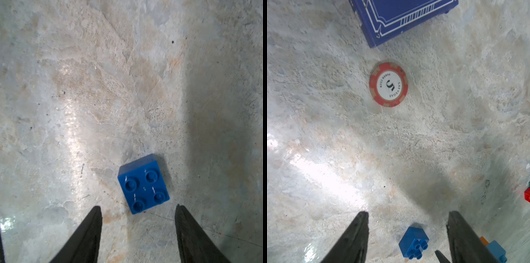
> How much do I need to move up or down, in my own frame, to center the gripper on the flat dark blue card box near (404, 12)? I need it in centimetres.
11.3 up
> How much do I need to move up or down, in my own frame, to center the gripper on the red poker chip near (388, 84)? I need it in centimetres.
6.0 up
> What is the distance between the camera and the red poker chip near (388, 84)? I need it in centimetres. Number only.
14.9
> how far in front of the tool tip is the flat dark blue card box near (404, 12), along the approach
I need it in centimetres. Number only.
8.6
